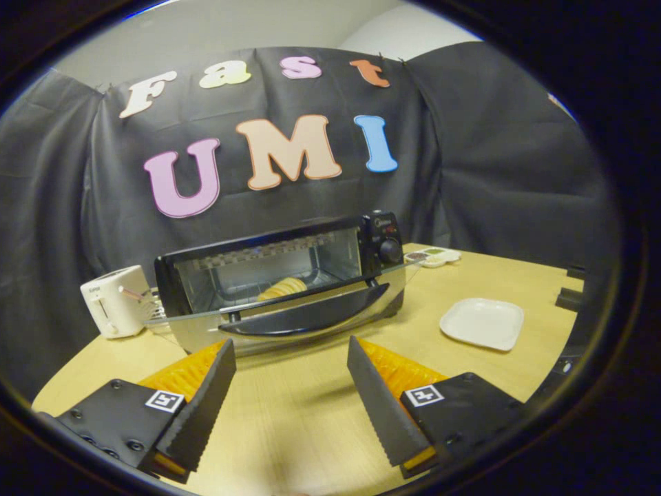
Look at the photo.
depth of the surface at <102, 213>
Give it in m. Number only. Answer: 0.513
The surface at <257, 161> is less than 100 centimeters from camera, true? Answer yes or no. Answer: Yes
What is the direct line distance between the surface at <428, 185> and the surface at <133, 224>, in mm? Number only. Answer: 1258
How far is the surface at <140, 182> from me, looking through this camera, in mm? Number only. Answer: 559
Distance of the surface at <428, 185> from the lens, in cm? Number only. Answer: 97.3
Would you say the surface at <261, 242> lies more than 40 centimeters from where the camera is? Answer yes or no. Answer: No
